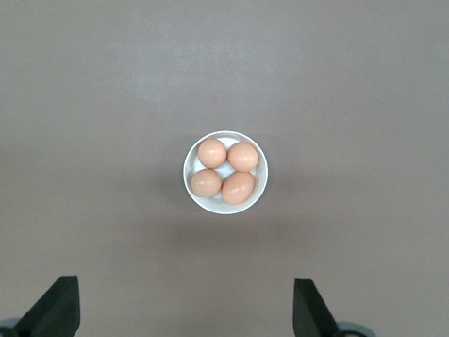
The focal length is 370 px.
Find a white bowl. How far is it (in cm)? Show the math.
Pixel: (214, 204)
Opposite edges: (183, 172), (267, 172)
Span in the image = 267 − 183 = 84 px
Real span ≈ 11.9 cm
Distance = focal length × real span / span in the image = 370 × 11.9 / 84 = 52.4 cm
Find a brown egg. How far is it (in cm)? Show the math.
Pixel: (237, 189)
Opposite edges: (222, 188), (253, 188)
Span in the image = 253 − 222 = 31 px
Real span ≈ 4.4 cm
Distance = focal length × real span / span in the image = 370 × 4.4 / 31 = 52.5 cm
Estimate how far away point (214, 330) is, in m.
0.594
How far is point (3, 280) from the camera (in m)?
0.581
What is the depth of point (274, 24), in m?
0.533
